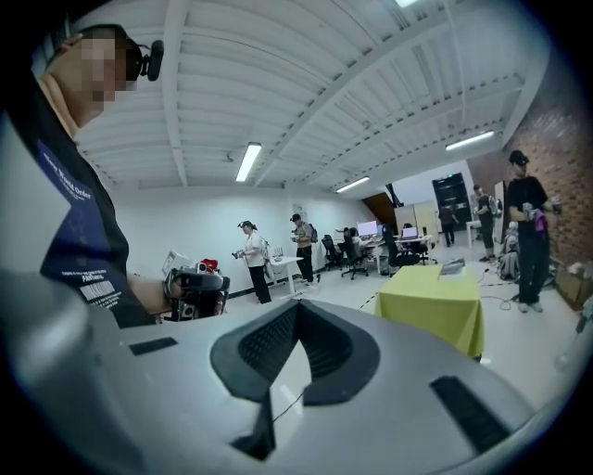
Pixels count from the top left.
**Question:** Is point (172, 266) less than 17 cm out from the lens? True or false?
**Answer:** false

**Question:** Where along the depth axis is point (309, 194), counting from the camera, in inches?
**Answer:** 180 in

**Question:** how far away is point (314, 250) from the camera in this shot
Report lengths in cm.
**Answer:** 439 cm

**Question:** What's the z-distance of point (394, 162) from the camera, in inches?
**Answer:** 134 in

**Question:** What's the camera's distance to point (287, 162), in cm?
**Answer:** 317 cm

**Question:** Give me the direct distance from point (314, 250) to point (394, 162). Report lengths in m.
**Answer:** 3.63 m

